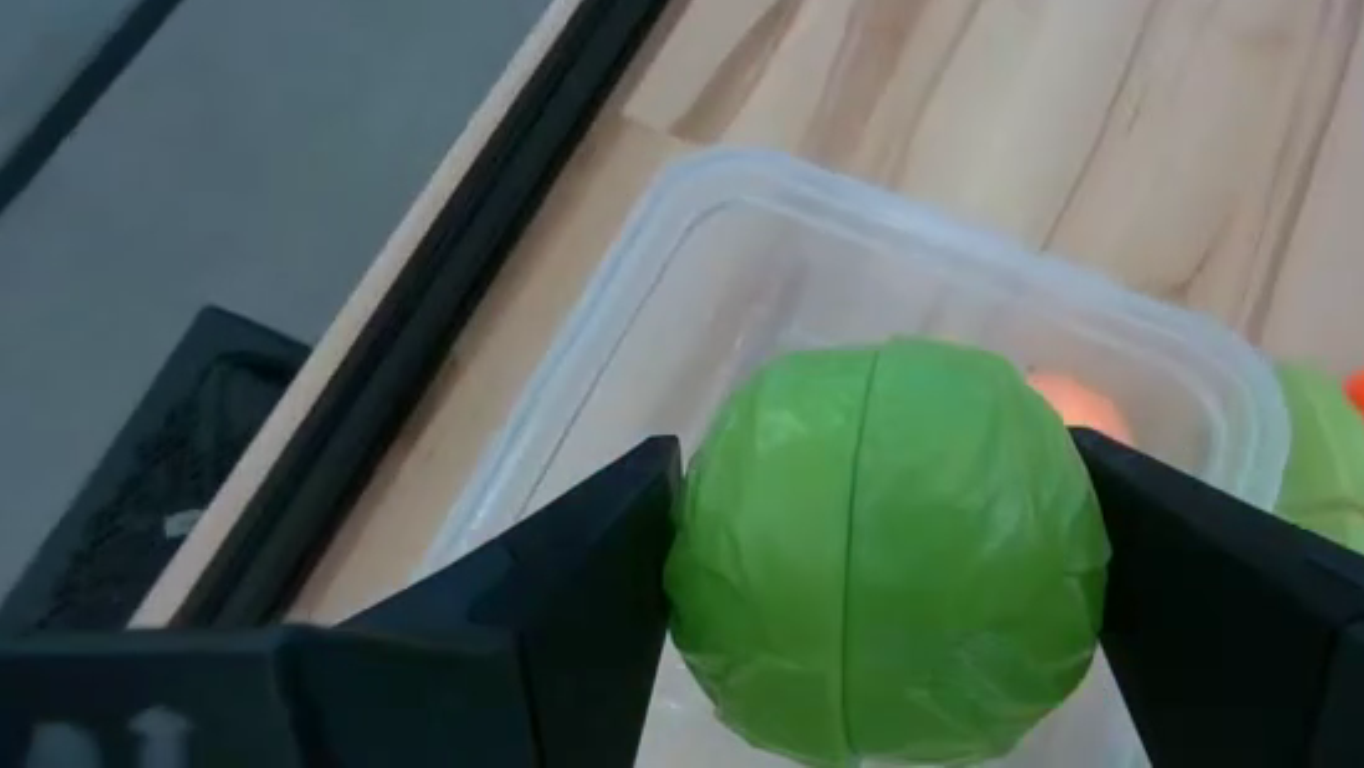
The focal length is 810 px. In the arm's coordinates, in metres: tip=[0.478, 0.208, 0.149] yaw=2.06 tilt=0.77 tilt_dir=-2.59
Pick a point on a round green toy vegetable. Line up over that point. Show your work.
Round green toy vegetable: at (888, 545)
Going straight down, the gripper lands at: (867, 469)
Offset right in the picture ≈ 0.001 m
Offset up in the picture ≈ -0.014 m
Picture right, in the arm's axes = (cos(yaw), sin(yaw)) = (cos(2.06), sin(2.06)) = (-0.470, 0.883)
Picture up, in the arm's axes = (-sin(yaw), cos(yaw)) = (-0.883, -0.470)
Move = offset right * picture right + offset up * picture up = 0.001 * (-0.470, 0.883) + (-0.014) * (-0.883, -0.470) = (0.012, 0.007) m
New position = tip + move = (0.478, 0.208) + (0.012, 0.007) = (0.490, 0.215) m
Distance to move = sqrt(0.012^2 + 0.007^2) = 0.014 m
Lined up to begin with (within 0.02 m)? 0.014 < 0.02, so yes
